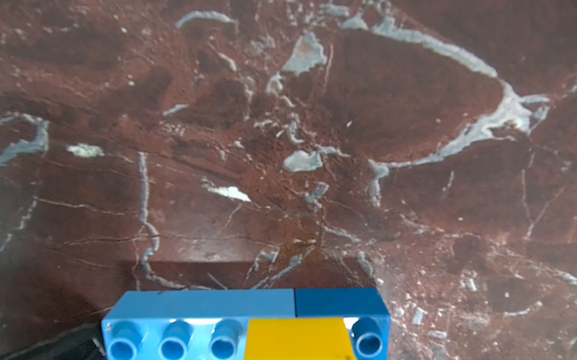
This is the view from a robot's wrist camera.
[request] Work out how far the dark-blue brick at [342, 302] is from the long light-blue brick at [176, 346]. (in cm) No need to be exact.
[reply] About 6 centimeters.
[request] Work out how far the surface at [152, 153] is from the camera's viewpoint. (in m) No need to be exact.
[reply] Maybe 0.12 meters.
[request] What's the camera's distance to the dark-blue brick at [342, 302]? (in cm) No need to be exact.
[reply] Looks like 12 centimeters.
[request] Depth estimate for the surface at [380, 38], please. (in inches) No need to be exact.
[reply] Roughly 5 inches from the viewpoint.
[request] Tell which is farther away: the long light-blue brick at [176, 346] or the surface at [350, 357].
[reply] The long light-blue brick at [176, 346] is the farther one.
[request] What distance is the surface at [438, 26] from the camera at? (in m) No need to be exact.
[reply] 0.12 meters.
